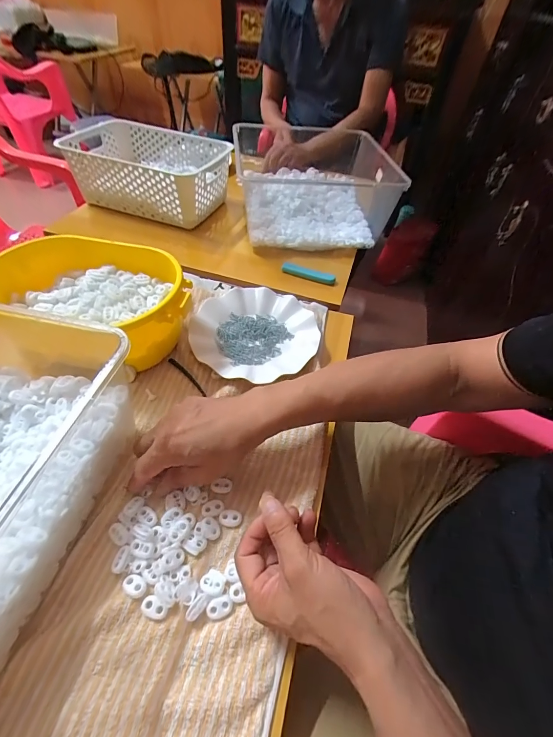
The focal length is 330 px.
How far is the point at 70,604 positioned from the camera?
0.280m

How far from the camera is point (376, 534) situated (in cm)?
41.8

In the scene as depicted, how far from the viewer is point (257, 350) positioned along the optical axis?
47.8cm

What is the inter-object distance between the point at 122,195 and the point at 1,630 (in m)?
0.699

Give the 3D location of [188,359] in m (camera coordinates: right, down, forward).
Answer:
(-0.120, -0.012, 0.455)

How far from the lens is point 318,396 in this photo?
34.4cm

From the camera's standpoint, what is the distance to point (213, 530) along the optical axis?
0.323 m

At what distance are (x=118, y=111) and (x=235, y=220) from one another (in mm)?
2031

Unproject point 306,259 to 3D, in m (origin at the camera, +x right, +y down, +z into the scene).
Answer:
(0.059, -0.216, 0.659)

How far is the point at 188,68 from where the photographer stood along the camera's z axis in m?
1.568

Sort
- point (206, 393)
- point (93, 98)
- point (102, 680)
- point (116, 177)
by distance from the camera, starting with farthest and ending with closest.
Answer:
point (93, 98), point (116, 177), point (206, 393), point (102, 680)

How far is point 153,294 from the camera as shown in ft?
1.474

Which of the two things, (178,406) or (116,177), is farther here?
(116,177)

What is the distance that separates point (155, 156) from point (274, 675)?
3.096 ft

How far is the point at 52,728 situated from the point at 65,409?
23.9cm

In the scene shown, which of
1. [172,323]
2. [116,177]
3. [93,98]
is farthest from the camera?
[93,98]

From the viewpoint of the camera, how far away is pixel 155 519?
1.073ft

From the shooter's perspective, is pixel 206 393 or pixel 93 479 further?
pixel 206 393

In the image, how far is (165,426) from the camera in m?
0.309

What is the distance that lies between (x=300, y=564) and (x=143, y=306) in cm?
35.3

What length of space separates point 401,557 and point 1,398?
1.563 feet

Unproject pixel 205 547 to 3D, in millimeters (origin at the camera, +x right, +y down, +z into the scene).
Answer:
(-67, 170, 317)

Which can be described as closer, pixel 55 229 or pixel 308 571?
pixel 308 571
